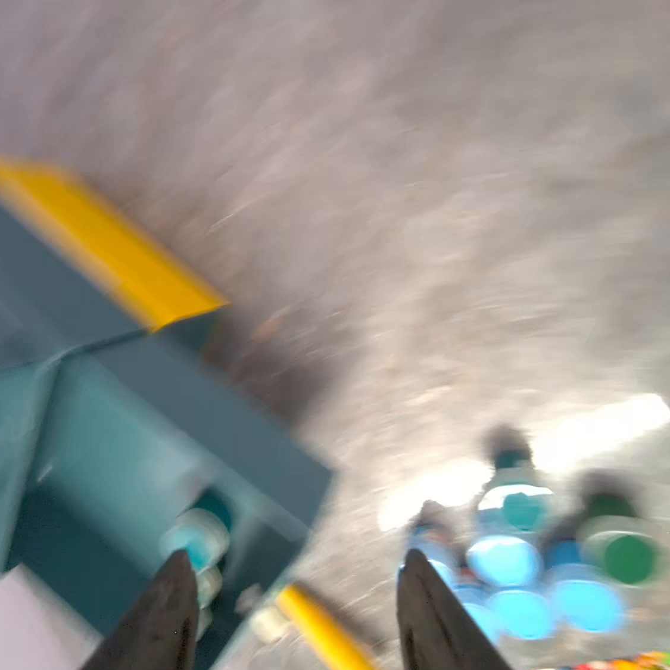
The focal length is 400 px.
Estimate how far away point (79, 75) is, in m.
0.334
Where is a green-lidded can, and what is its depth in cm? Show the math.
Location: (617, 537)
Opposite edges: (600, 567), (637, 513)
Span in the image = √((637 - 600)² + (567 - 513)²) = 65 px
True span ≈ 3.4 cm
Depth = focal length × true span / span in the image = 400 × 3.4 / 65 = 20.9 cm
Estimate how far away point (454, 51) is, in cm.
22.2
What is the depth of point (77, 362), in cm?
20.4
